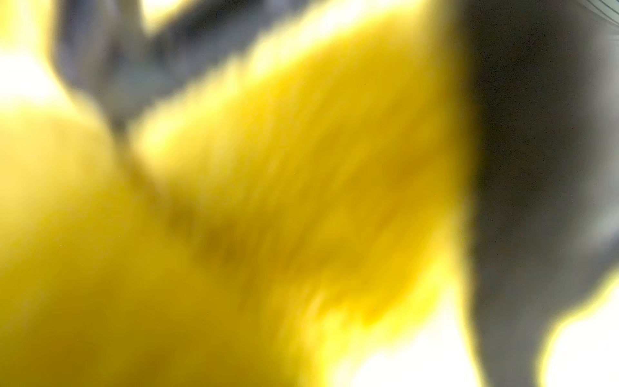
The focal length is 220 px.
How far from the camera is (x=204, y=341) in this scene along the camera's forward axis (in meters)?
0.02

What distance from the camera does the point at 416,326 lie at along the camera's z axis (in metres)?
0.03

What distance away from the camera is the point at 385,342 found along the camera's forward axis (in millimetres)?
31

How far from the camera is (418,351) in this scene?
1.27 inches

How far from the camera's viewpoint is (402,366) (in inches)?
1.27

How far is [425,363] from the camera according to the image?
3.3cm

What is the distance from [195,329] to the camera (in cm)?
2.8

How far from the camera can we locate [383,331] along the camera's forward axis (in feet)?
0.10

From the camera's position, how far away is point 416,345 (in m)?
0.03
